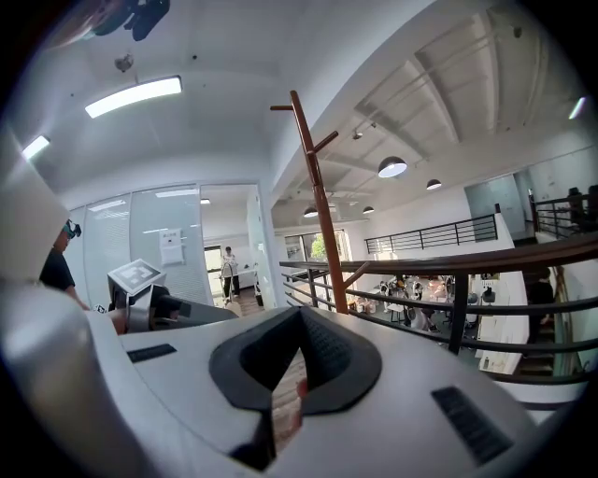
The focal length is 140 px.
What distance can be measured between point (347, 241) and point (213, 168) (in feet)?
21.97

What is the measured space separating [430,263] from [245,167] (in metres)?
2.63

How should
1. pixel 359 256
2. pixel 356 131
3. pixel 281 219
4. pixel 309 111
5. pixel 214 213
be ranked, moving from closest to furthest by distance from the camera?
pixel 309 111
pixel 356 131
pixel 214 213
pixel 281 219
pixel 359 256

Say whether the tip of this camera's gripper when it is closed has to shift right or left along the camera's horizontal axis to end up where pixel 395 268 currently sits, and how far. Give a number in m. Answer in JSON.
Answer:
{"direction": "right", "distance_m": 0.518}

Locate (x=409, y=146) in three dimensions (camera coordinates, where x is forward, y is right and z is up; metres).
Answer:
(3.213, 3.306, 2.788)

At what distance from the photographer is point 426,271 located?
518mm

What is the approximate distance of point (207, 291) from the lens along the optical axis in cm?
174.1

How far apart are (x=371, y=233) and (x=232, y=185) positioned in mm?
7016

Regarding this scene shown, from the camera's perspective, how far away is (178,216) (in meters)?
1.67

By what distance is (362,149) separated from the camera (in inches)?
139.52

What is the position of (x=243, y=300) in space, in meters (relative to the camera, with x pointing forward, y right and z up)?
(3.849, -1.721, -1.876)

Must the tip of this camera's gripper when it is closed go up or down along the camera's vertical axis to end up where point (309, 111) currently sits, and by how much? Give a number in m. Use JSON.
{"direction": "up", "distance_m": 1.251}

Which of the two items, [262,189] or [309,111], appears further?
[262,189]

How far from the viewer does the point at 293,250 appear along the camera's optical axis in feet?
21.14

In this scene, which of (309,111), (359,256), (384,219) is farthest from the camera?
(359,256)

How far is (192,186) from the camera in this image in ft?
5.88

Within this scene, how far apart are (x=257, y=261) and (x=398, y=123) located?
4782mm

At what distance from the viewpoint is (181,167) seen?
67.27 inches

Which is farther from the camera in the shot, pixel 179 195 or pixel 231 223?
pixel 231 223

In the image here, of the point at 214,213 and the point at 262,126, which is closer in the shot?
the point at 262,126

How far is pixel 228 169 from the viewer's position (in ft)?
6.72

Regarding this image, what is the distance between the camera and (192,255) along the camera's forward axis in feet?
5.58

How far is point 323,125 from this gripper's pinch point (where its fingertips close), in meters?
1.44

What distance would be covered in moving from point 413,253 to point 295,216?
538.2 centimetres

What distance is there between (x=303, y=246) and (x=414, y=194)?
534.7cm

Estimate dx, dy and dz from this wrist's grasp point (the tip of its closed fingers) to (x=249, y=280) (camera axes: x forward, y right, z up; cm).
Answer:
(478.7, -186.6, -152.9)

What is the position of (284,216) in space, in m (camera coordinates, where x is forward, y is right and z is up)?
(5.578, -0.660, 0.859)
